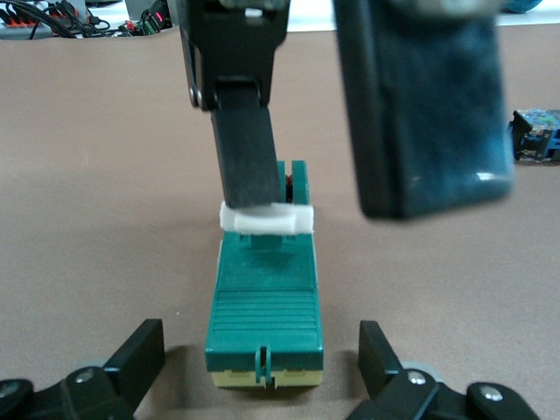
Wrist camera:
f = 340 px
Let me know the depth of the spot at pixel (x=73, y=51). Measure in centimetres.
around 55.3 centimetres
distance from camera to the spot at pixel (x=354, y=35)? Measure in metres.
around 0.079 metres
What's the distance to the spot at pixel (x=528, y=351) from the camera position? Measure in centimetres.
around 15.3 centimetres
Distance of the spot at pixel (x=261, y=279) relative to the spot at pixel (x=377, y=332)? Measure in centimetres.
around 5.3 centimetres
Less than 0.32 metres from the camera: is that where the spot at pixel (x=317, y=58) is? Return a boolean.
false
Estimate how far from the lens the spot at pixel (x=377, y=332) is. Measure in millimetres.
around 137 millimetres
